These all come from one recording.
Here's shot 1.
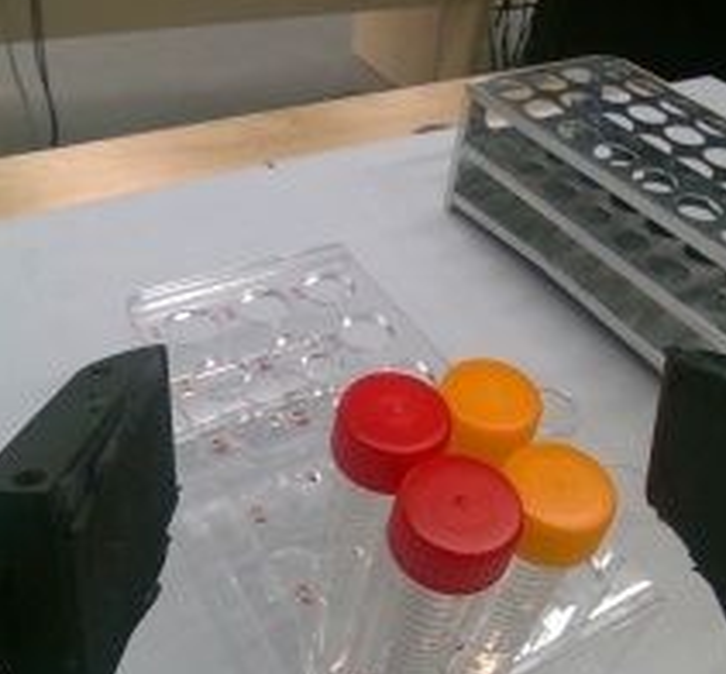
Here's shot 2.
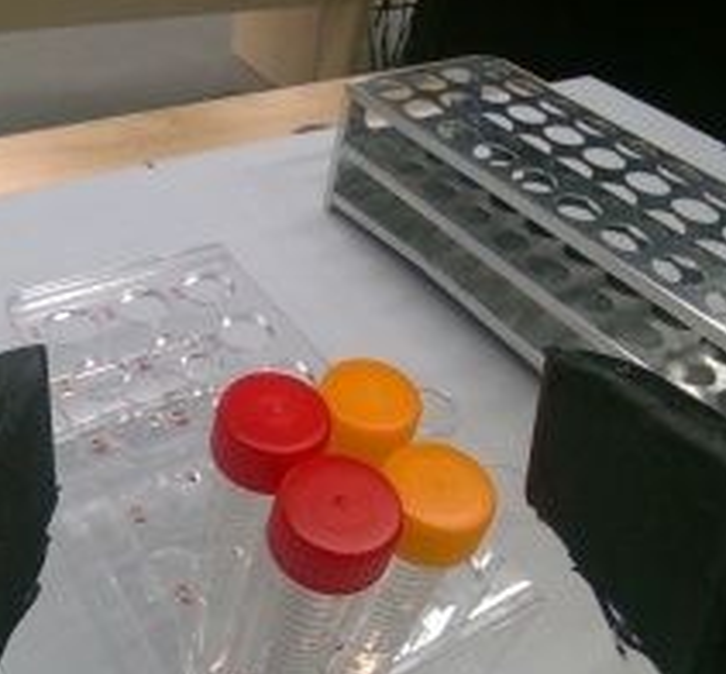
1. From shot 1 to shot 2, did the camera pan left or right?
Right
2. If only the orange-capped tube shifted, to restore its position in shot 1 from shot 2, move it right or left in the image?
Right
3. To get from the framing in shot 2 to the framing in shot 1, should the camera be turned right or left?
Left
